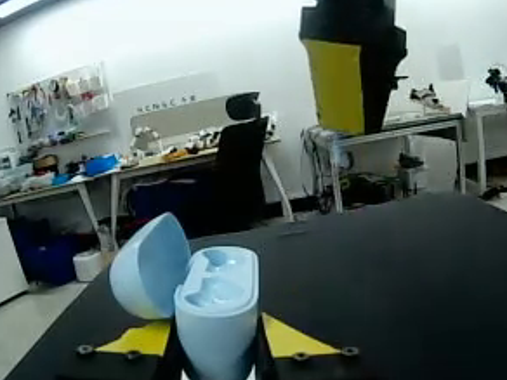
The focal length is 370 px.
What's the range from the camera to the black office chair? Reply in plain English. About 2202 mm from the camera.
